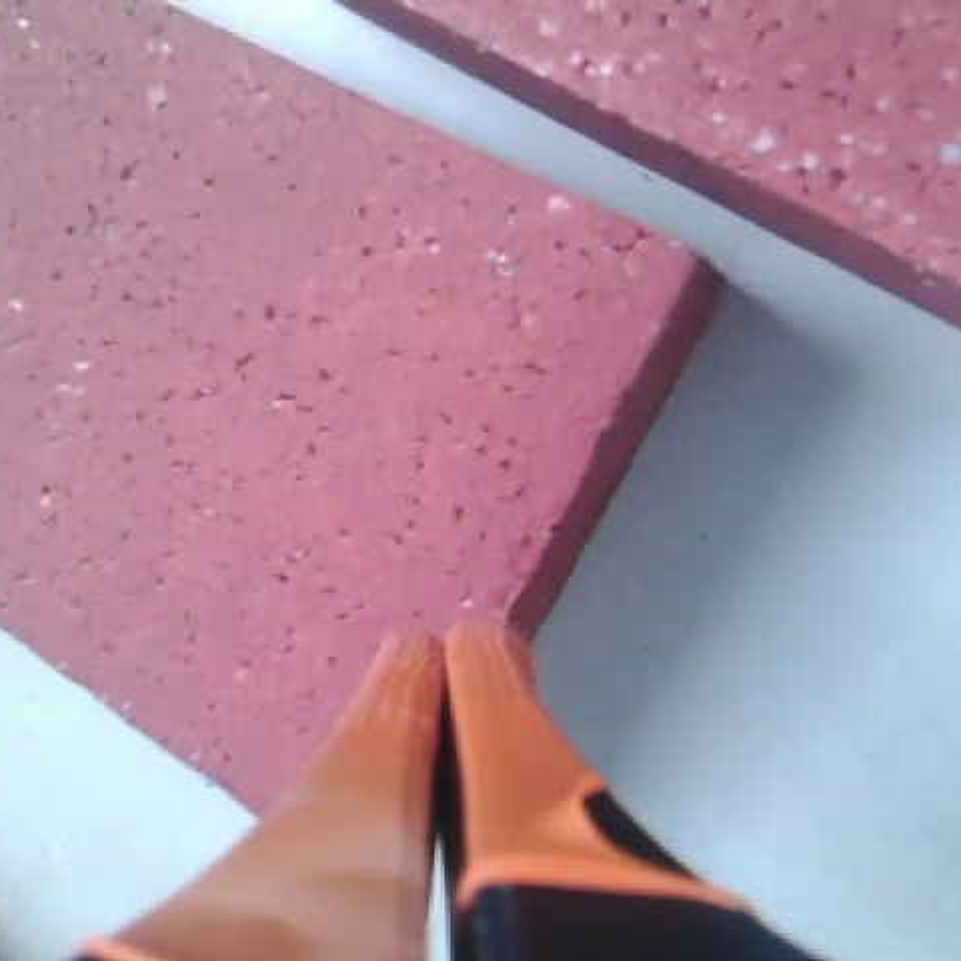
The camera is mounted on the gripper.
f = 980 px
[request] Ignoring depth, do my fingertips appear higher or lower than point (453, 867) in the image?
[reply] Higher
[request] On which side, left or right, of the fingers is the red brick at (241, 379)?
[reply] Left
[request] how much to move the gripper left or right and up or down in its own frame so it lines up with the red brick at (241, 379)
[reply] Left 1.3 inches, up 0.9 inches
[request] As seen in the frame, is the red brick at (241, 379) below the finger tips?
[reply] No
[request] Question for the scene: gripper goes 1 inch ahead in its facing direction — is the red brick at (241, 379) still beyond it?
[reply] Yes
